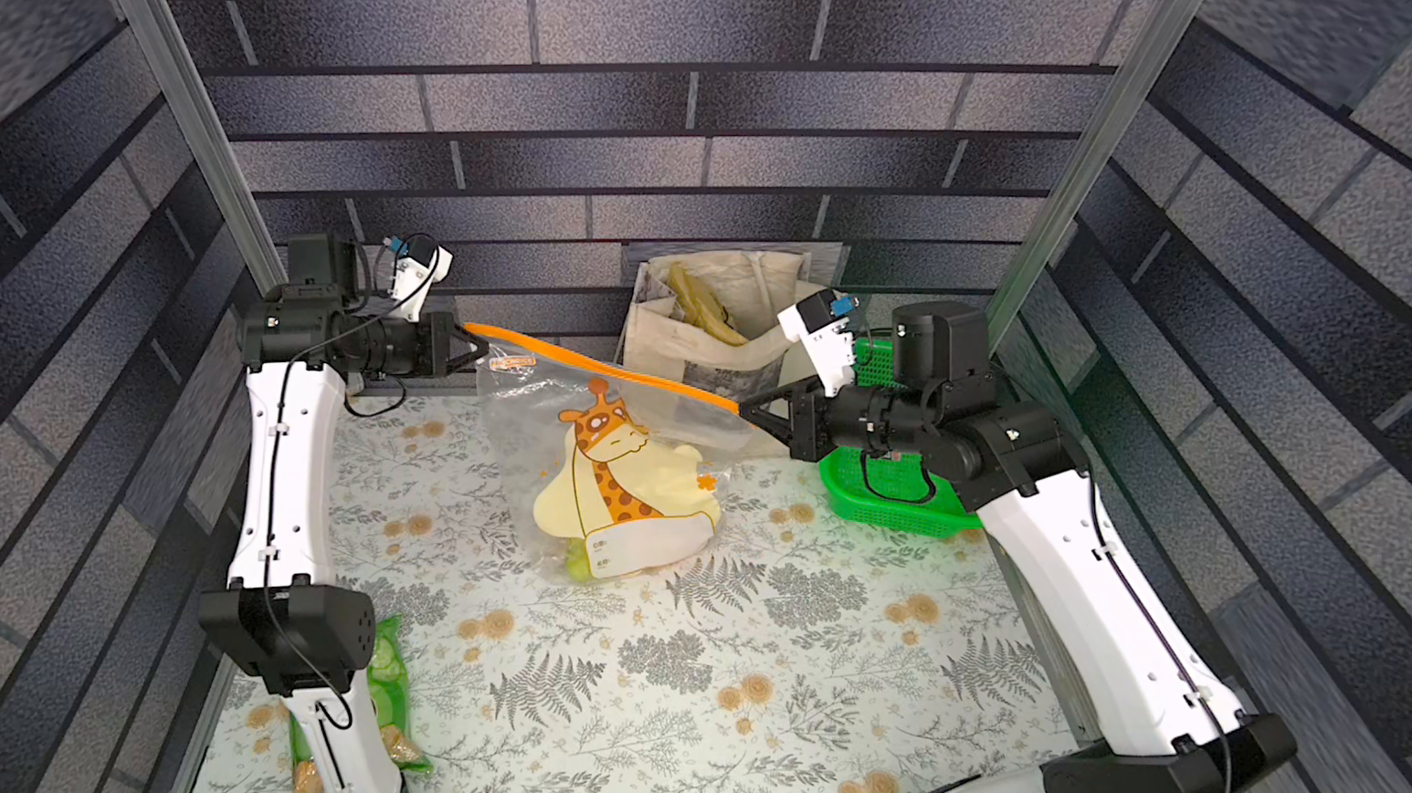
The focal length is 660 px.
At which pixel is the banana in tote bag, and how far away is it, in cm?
(700, 306), 96.5 cm
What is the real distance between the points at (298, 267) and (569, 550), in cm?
50.0
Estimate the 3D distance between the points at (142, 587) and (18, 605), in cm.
16.4
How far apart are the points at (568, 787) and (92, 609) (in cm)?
56.9
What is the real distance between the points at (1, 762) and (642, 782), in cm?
64.3
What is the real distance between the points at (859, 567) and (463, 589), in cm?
59.8
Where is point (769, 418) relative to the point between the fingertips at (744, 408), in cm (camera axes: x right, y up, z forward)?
2.3, -1.1, -1.1
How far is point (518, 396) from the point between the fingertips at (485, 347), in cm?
7.3
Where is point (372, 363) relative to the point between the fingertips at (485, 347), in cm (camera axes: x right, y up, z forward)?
-8.9, -3.5, -11.9
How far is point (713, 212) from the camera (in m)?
1.012
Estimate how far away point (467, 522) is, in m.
1.060
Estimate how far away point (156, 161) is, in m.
0.816
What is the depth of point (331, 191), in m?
0.967
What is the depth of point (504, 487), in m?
1.099
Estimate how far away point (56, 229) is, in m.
0.659
